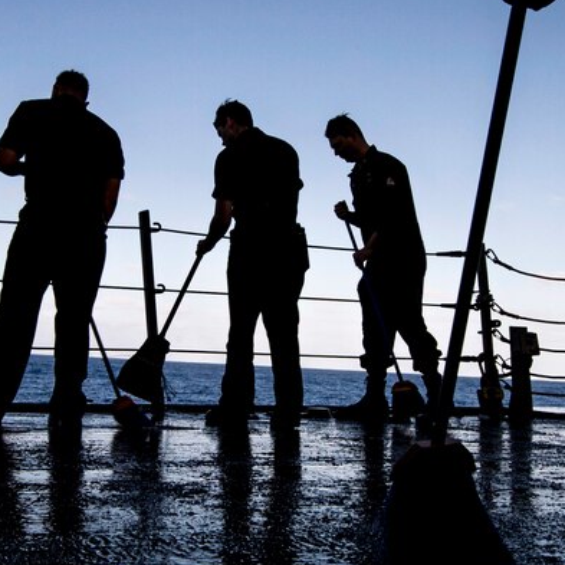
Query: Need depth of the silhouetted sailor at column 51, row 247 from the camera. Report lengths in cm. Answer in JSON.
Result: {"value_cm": 471.7}
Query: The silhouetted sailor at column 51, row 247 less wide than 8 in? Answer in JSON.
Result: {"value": false}
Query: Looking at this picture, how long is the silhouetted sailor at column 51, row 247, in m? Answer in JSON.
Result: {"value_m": 1.562}
